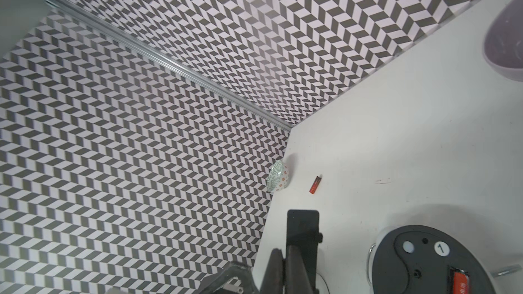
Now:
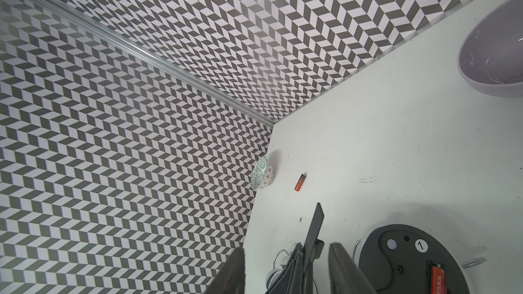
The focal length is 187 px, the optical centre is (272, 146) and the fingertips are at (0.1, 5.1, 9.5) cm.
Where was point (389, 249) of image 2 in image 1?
[405, 252]
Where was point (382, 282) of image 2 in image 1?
[398, 288]
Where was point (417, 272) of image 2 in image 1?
[437, 278]
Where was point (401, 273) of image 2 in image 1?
[418, 278]
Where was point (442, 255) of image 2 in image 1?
[466, 260]
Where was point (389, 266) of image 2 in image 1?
[405, 270]
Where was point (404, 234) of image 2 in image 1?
[422, 236]
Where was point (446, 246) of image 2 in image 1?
[471, 250]
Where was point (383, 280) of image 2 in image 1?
[399, 285]
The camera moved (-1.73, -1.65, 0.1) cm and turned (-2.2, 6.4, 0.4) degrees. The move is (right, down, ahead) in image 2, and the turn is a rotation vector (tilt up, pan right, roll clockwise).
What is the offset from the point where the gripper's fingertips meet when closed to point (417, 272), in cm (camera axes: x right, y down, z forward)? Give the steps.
In image 1: (437, 278)
Lens distortion: small
Corrected for the turn = (437, 278) rotated by (2.2, -6.4, -0.4) degrees = (401, 256)
Disparity in x = 401 - 417 = -16 px
Pixels from centre = 401 - 272 = 129 px
Depth = (focal length * move right - pixels from centre * move ahead) / disparity = (187 * (-1.73) - 129 * 0.1) / (-16) = (-323.51 - 12.9) / (-16) = -336.41 / (-16) = 21.0 cm
Right of the camera ≈ 16.2 cm
Down from the camera ≈ 13.1 cm
Offset = (right, down, depth) - fingertips = (16.2, 13.1, 21.0) - (0.1, 5.1, 9.5) = (16.1, 8.0, 11.5) cm
Would the fingertips close on that exact spot? no
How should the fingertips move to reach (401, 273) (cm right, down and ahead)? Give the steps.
In image 1: (418, 278)
Lens distortion: small
Corrected for the turn = (418, 278) rotated by (2.2, -6.4, -0.4) degrees = (385, 258)
Disparity in x = 385 - 401 = -16 px
Pixels from centre = 385 - 272 = 113 px
Depth = (focal length * move right - pixels from centre * move ahead) / disparity = (187 * (-1.73) - 113 * 0.1) / (-16) = (-323.51 - 11.3) / (-16) = -334.81 / (-16) = 20.9 cm
Right of the camera ≈ 14.3 cm
Down from the camera ≈ 13.2 cm
Offset = (right, down, depth) - fingertips = (14.3, 13.2, 20.9) - (0.1, 5.1, 9.5) = (14.2, 8.1, 11.4) cm
Would the fingertips close on that exact spot? no
